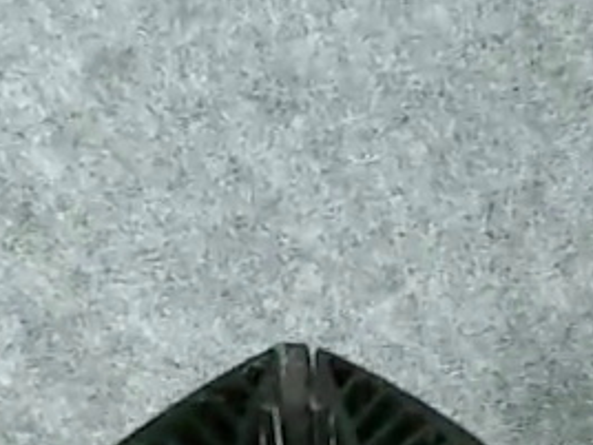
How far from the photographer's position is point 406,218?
0.192m

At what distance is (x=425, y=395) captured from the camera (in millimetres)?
195

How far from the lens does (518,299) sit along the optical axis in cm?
19.0

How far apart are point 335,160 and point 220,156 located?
0.022 m

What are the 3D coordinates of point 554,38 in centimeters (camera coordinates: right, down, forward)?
(4.8, -3.4, 18.5)

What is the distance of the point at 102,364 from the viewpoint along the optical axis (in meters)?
0.203

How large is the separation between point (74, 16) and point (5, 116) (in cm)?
2.4

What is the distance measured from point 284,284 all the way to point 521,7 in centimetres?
6.9

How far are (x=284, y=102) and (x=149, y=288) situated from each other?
0.045 m

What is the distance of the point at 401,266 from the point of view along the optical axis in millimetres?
193

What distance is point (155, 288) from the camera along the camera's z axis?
200mm

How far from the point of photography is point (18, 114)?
0.200 metres

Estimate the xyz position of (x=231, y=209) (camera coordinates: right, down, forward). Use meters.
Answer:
(-0.013, -0.003, 0.196)

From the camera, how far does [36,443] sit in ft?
0.677

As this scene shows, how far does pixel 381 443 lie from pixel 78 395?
0.107 metres

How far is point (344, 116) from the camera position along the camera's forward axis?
191mm

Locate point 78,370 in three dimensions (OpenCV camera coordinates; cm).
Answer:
(-4.3, 3.0, 20.4)

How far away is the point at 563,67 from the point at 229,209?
0.226 ft
